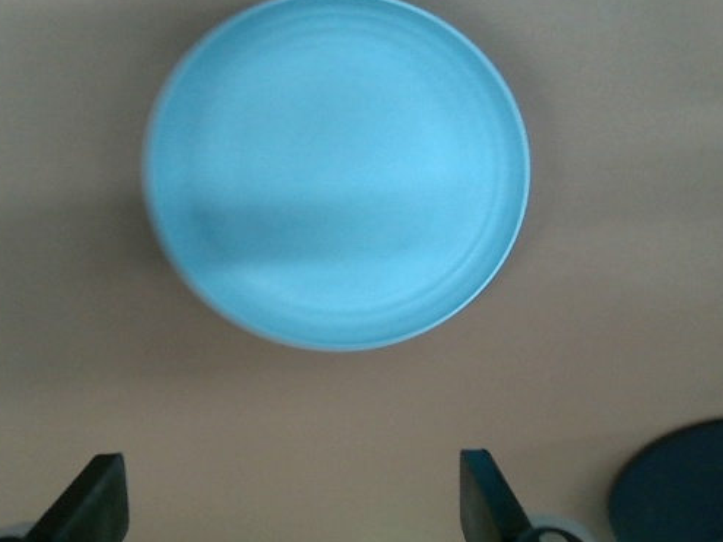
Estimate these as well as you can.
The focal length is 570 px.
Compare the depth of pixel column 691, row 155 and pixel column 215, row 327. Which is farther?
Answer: pixel column 215, row 327
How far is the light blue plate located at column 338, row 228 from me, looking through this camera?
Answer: 328 mm
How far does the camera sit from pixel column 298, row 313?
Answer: 349 mm
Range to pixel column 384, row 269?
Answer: 339 mm
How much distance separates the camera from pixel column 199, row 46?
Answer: 275 mm
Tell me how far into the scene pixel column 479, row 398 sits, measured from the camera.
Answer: 395 mm
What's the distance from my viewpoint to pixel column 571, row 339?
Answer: 371 mm
